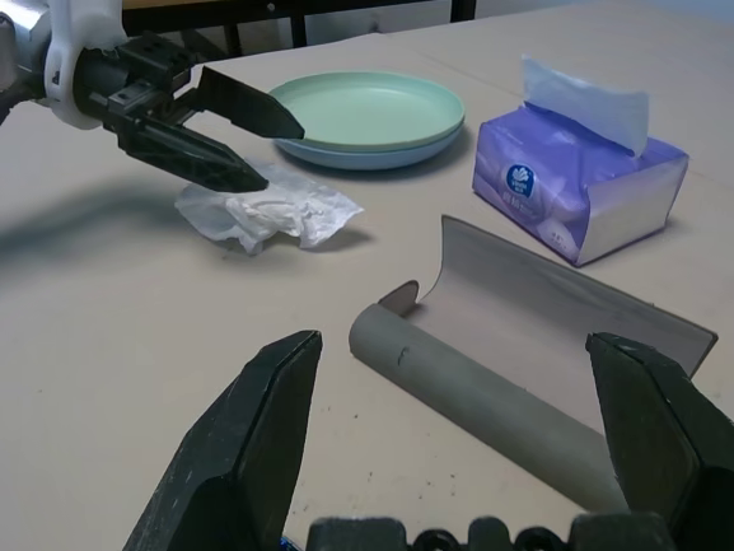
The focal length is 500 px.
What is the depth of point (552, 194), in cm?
32.8
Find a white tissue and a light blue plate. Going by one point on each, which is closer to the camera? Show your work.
White tissue: pixel (298, 206), depth ≈ 33.3 cm
Light blue plate: pixel (340, 159), depth ≈ 40.3 cm
Compare the depths: 33.3 < 40.3
Closer to the camera: white tissue
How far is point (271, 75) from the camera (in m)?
0.600
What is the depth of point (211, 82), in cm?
32.7
